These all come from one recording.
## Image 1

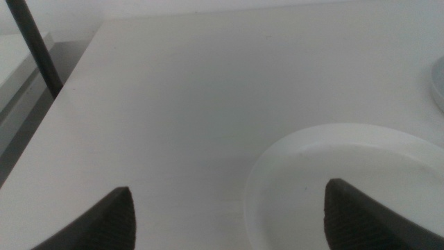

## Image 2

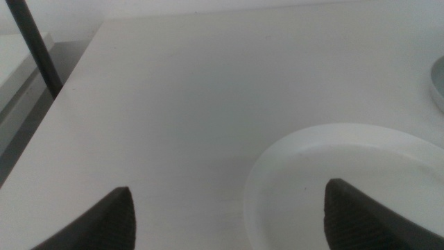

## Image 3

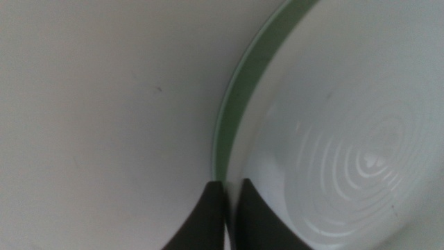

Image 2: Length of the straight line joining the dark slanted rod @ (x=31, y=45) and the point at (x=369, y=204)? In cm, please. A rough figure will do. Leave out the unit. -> 40
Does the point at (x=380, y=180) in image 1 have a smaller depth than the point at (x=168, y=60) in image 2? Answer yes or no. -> yes
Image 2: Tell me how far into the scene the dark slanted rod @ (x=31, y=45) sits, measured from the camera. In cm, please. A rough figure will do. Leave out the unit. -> 37
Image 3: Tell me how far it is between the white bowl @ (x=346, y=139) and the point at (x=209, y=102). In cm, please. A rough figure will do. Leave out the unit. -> 6
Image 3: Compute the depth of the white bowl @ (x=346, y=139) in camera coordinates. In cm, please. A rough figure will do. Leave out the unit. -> 13
